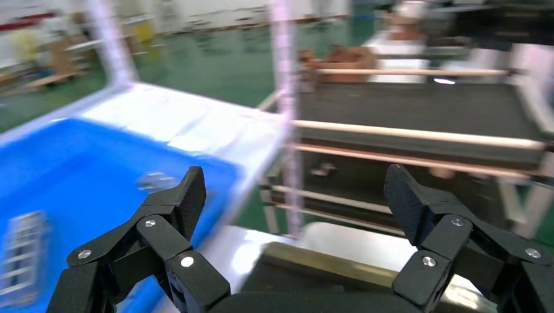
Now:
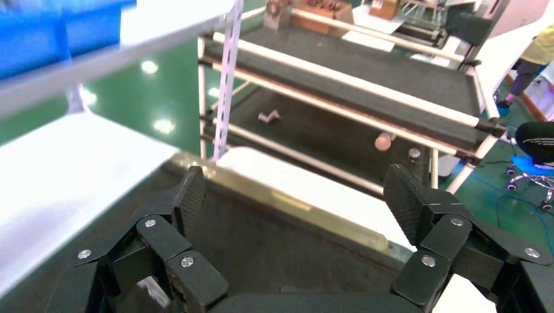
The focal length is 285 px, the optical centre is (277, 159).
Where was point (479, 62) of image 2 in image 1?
[518, 71]
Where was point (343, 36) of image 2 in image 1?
[372, 80]
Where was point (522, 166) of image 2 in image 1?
out of view
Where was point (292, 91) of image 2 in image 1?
[341, 151]
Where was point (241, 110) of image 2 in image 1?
hidden
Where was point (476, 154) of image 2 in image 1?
[542, 172]
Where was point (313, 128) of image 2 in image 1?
[366, 170]
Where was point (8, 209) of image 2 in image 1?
out of view
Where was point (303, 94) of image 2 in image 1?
[352, 151]
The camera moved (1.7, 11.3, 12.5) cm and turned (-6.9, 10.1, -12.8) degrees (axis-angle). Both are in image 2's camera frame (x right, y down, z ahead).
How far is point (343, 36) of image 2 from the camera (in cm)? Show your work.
Match in image 1: (372, 80)
Lens distortion: small
Without the rotation = (372, 80) rotated by (6.9, -10.1, 12.8) degrees = (340, 64)
Disparity in y = 64 - 36 = 28 px
Pixels from centre = 64 - 159 = -95 px
Depth = (focal length * move down - pixels from centre * move ahead) / disparity = (285 * 11.3 - (-95) * 12.5) / 28 = (3220.5 - (-1187.5)) / 28 = 4408 / 28 = 157.4 cm
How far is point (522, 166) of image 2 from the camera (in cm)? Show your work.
Match in image 1: out of view, so can't triangulate
Depth by eye ~ 203.5 cm
